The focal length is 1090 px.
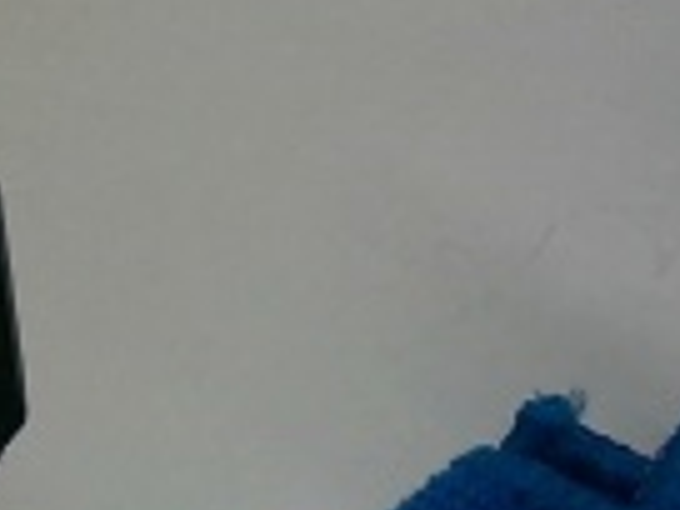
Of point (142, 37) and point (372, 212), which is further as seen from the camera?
point (142, 37)

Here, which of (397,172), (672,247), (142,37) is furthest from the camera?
(142,37)

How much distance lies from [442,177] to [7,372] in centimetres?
10.3

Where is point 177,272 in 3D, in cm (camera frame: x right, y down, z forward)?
(-2.7, 0.2, 18.7)

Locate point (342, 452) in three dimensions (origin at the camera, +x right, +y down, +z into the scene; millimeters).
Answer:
(1, 28, 162)

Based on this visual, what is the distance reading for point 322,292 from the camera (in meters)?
0.18

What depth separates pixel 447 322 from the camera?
169 mm

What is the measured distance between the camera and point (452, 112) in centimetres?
18.9

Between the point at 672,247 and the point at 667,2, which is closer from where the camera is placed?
the point at 672,247

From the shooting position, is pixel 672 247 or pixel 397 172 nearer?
pixel 672 247

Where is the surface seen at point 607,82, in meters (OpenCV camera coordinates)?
(0.047, -0.030, 0.184)

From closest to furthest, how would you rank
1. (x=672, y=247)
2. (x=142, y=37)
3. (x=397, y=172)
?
(x=672, y=247), (x=397, y=172), (x=142, y=37)

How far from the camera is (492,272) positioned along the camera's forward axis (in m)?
0.17

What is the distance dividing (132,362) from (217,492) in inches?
1.10

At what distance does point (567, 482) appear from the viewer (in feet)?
0.47

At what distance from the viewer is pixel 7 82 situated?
224mm

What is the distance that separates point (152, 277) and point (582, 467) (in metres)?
0.08

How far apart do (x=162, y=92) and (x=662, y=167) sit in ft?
0.31

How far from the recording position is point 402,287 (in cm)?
17.4

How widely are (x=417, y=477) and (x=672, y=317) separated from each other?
0.04m

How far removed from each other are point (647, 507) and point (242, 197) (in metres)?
0.09

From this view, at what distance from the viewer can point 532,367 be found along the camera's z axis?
0.528ft

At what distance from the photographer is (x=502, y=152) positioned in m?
0.18
